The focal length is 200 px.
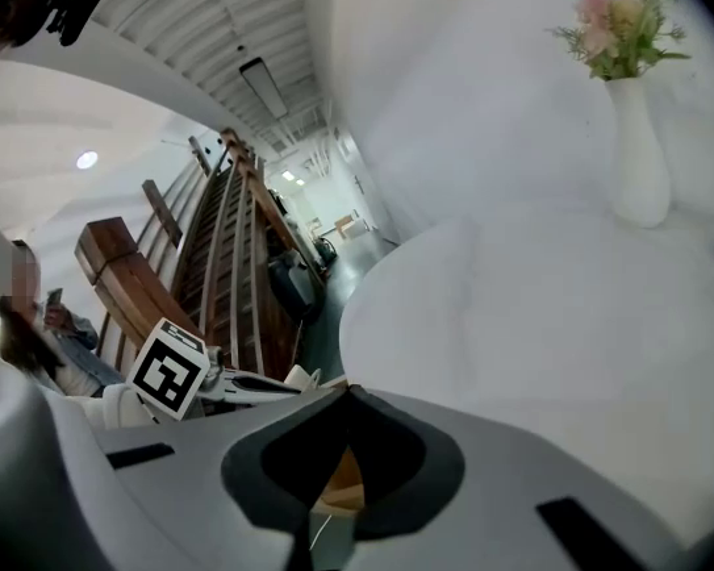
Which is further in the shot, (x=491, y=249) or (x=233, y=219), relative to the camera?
(x=233, y=219)

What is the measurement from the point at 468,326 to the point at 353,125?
218.4 cm

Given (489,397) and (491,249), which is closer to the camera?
(489,397)

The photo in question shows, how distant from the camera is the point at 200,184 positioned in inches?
115.53

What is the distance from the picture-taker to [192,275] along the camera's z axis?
1796 mm

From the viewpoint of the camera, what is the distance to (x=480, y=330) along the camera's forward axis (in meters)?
0.178

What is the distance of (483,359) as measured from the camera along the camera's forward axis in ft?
0.501

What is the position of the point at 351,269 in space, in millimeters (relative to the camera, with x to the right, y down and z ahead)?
(-75, -236, 2831)

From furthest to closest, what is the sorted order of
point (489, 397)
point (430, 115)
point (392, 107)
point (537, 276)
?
point (392, 107)
point (430, 115)
point (537, 276)
point (489, 397)

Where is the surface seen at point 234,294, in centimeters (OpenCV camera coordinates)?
(-67.0, 4.5, 98.2)

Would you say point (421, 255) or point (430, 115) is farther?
point (430, 115)

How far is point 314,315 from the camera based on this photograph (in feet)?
6.332

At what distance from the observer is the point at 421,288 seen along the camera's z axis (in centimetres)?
28.7

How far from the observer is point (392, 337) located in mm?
234

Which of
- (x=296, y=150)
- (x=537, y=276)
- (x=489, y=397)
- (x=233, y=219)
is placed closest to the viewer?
(x=489, y=397)

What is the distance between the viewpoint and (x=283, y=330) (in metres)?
1.467

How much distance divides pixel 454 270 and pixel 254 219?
2.078m

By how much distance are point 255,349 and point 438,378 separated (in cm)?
120.3

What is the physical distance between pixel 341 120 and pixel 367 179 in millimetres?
766

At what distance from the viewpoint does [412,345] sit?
0.209 m

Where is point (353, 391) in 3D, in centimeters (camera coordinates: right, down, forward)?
(-0.2, 5.5, 9.6)

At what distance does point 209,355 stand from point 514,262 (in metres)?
0.401

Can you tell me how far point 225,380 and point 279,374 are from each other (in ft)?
3.706
